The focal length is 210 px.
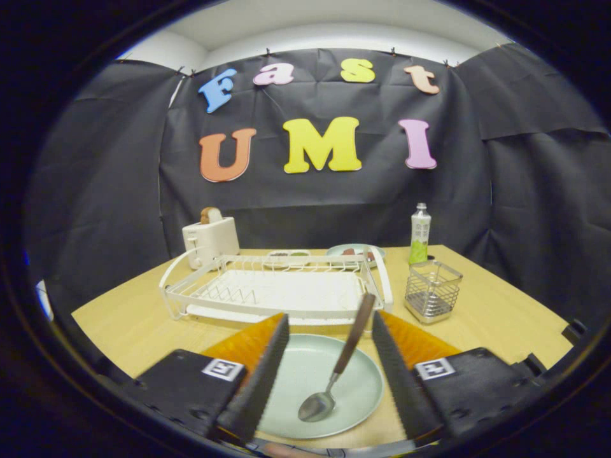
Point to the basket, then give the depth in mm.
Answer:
(432, 291), 271 mm

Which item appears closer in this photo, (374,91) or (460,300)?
(460,300)

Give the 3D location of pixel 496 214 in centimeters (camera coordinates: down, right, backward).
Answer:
(-10.0, 95.4, -69.5)

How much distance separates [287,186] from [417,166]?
0.60 m

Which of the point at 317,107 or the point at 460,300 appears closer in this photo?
the point at 460,300

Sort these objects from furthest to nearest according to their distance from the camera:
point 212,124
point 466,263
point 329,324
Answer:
1. point 212,124
2. point 466,263
3. point 329,324

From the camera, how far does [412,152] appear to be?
78.6 cm

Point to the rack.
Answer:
(276, 289)

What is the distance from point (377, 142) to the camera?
0.81m

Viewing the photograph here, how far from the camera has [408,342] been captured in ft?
0.28

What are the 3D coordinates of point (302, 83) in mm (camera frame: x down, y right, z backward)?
(-873, -52, -798)

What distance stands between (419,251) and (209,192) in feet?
3.09

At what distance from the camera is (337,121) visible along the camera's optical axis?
2.693 ft

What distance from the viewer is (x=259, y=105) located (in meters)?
0.84

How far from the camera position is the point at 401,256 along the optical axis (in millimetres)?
650

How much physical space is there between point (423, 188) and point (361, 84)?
712 millimetres

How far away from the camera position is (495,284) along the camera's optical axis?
33.0 centimetres

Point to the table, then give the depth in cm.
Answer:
[492, 305], 25.4 cm

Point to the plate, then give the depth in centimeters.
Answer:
(358, 381), 16.6 centimeters

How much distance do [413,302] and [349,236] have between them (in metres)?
0.58

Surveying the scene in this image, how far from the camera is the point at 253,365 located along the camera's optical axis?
0.245ft
